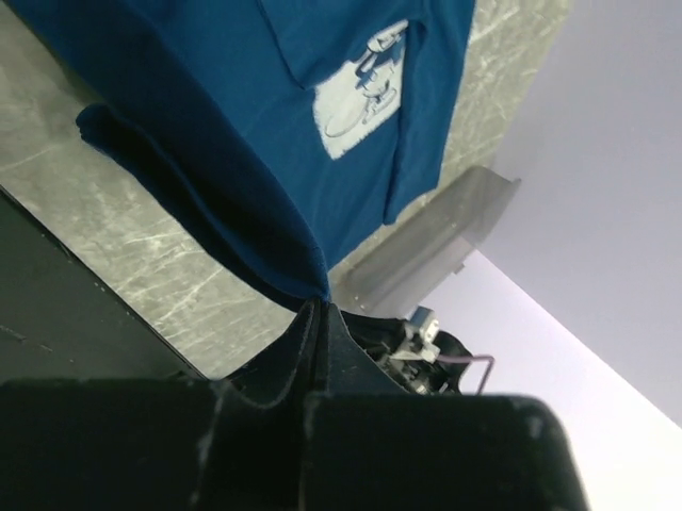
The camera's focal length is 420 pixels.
Which object, the surface at (16, 103) or the surface at (420, 221), has more distance to the camera? Answer in a sentence.
=> Seen from the camera, of the surface at (16, 103) and the surface at (420, 221) the further one is the surface at (420, 221).
Let me know the depth of the surface at (21, 334). (Unit: mm) No need to be exact. Answer in a sentence.
=> In this image, the depth of the surface at (21, 334) is roughly 307 mm.
In this picture, how far from the camera is the surface at (137, 212) (mm)? No need to be exact. Tell me briefly.
=> The surface at (137, 212) is at a depth of 307 mm.
